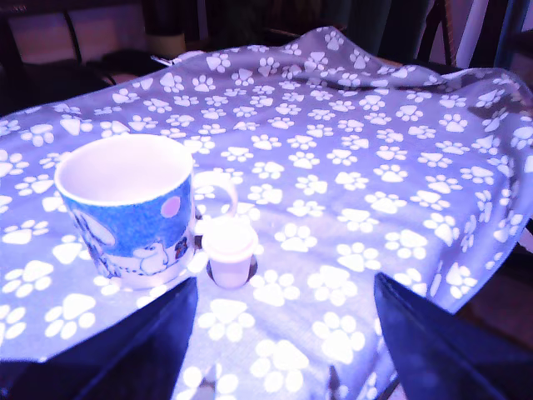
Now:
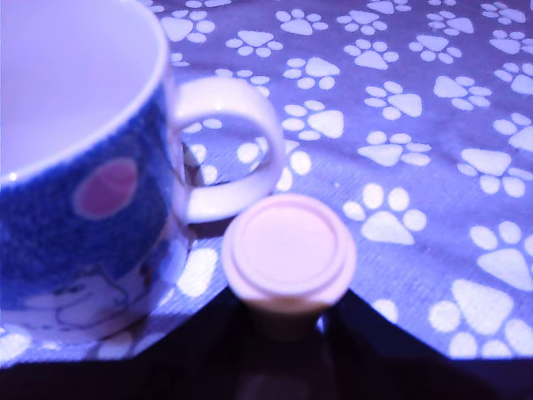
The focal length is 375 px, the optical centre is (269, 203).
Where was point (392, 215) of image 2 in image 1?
[299, 239]
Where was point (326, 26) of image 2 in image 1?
[280, 144]
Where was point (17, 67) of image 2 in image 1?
[127, 167]
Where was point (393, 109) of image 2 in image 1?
[310, 189]
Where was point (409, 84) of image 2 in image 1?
[322, 176]
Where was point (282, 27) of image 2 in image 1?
[254, 145]
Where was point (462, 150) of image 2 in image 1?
[343, 209]
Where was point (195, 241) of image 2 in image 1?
[197, 249]
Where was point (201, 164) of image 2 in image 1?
[202, 214]
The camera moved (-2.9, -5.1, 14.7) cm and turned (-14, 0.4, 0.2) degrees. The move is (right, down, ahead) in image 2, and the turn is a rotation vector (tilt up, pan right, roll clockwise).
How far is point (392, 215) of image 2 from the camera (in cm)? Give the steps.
Match in image 1: (299, 239)
Lens distortion: small
With the camera's turn undone = (299, 239) rotated by (14, -0.4, -0.2) degrees = (297, 147)
Parallax in x = 297 − 392 = -95 px
Pixels from centre = 297 − 269 = 28 px
Depth = (focal length × move right − pixels from centre × move ahead) / parallax = (375 × (-2.9) − 28 × 14.7) / (-95) = (-1087.5 − 411.6) / (-95) = -1499.1 / (-95) = 15.8 cm
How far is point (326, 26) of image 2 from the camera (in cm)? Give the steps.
Match in image 1: (280, 144)
Lens distortion: small
With the camera's turn undone = (280, 144) rotated by (14, -0.4, -0.2) degrees = (278, 44)
Parallax in x = 278 − 326 = -48 px
Pixels from centre = 278 − 269 = 9 px
Depth = (focal length × move right − pixels from centre × move ahead) / parallax = (375 × (-2.9) − 9 × 14.7) / (-48) = (-1087.5 − 132.3) / (-48) = -1219.8 / (-48) = 25.4 cm
